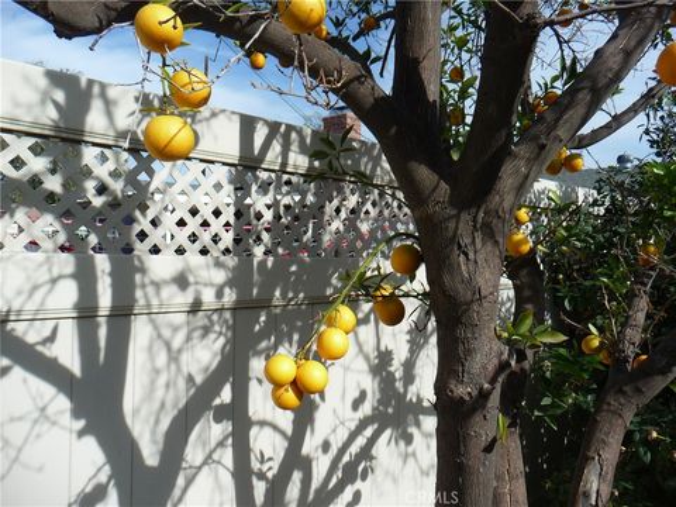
<question>For the citrus fruit cluster at (310, 369) and the sunlit fruit at (169, 137), which is farther from the camera?</question>
<answer>The citrus fruit cluster.</answer>
<question>Is the sunlit fruit at (169, 137)'s width bigger than 0.17 m?</question>
<answer>No.</answer>
<question>From the image, estimate how long the citrus fruit cluster at (310, 369) really is. Measure in metres. No need to be exact.</question>
<answer>Approx. 0.2 m.</answer>
<question>what is distance of the fruit stem at (349, 288) to the camera
Measure in metres. No need to be exact.</question>
<answer>Approx. 1.9 m.</answer>
